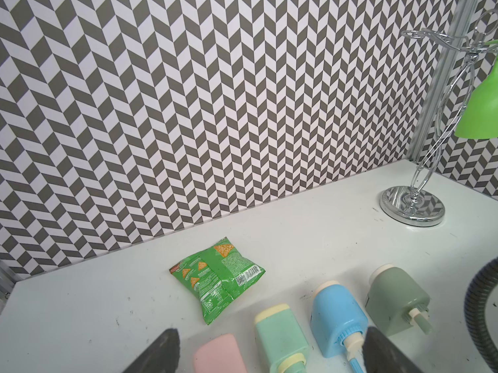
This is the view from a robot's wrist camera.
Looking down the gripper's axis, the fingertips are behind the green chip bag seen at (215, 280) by 0.227 m.
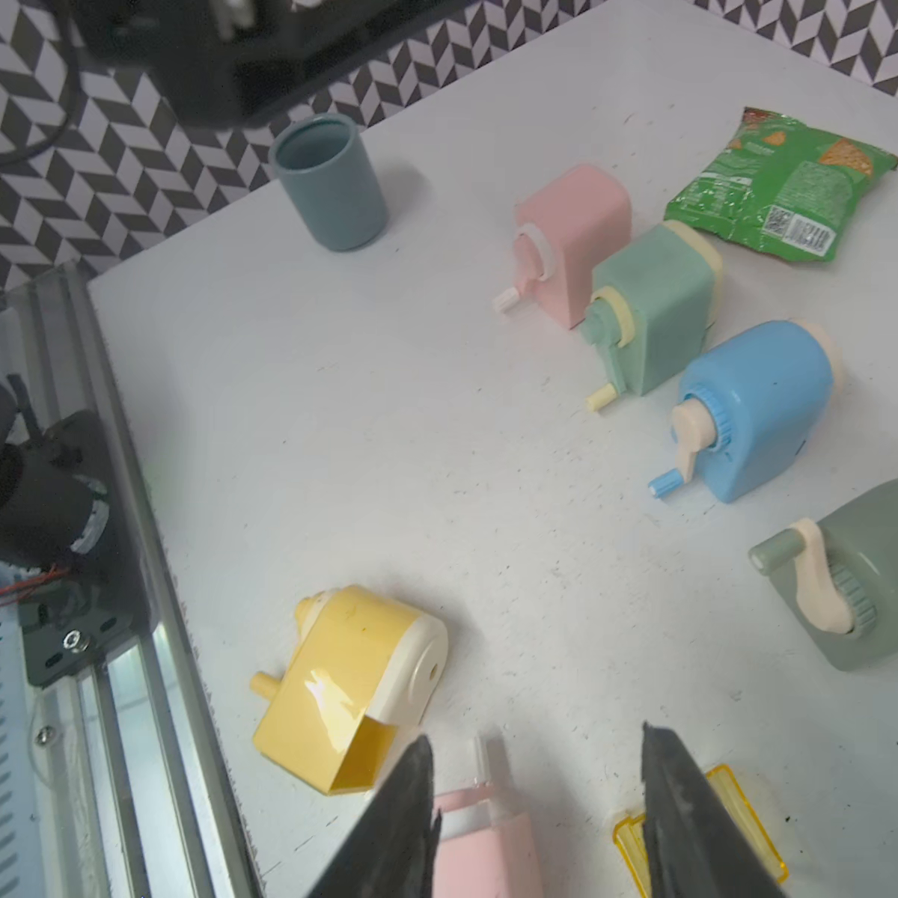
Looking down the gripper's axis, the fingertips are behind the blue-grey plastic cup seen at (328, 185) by 0.400 m.
